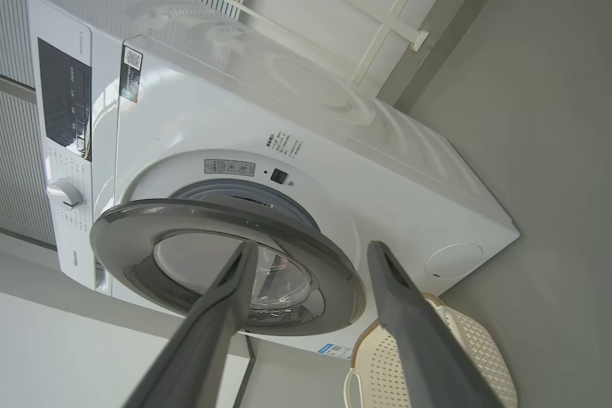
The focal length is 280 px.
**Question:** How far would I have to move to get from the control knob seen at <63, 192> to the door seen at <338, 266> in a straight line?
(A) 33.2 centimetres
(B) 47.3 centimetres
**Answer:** B

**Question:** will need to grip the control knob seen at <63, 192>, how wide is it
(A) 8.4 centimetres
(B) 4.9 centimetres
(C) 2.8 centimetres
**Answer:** B

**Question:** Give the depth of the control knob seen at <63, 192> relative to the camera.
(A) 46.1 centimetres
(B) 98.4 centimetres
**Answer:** A

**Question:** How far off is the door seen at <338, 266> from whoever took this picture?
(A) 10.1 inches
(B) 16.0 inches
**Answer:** B

